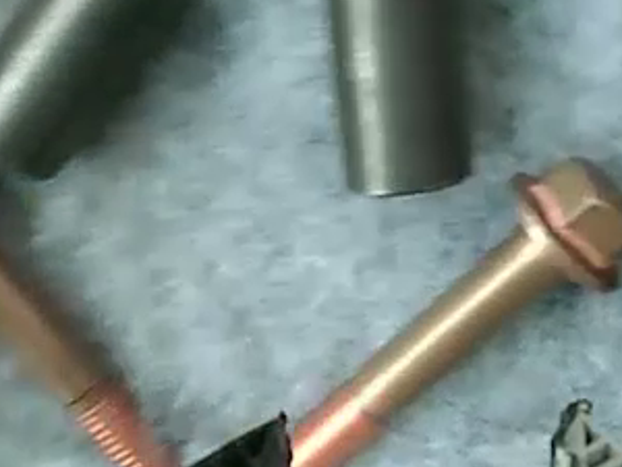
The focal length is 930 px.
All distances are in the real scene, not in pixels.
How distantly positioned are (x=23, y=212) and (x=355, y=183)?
0.06 meters

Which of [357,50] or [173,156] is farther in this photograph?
[173,156]

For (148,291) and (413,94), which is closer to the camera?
(413,94)

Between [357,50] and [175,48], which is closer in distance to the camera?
[357,50]

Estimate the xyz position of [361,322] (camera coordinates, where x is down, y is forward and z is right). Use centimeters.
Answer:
(1.4, 14.7, 0.8)

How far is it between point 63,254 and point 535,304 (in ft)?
0.25

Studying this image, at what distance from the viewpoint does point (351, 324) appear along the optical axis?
14.8 cm

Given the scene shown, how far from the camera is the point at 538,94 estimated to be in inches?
5.18

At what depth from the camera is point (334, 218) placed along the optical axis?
14.3 centimetres

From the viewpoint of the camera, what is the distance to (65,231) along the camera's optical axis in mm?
153

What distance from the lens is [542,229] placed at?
12.1 centimetres

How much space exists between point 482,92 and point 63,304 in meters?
0.08

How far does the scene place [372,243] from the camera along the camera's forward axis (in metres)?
0.14

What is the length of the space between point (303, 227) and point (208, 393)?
0.112ft

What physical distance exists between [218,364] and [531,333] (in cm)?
5.1

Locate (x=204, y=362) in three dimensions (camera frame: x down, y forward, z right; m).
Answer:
(0.021, 0.155, -0.018)

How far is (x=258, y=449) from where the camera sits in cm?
12.5

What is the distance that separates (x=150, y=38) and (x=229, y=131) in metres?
0.02

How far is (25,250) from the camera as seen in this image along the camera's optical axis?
155 millimetres

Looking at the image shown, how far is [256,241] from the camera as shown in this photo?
0.15 meters

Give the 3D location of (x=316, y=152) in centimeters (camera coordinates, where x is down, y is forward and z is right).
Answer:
(-1.2, 14.1, 0.1)
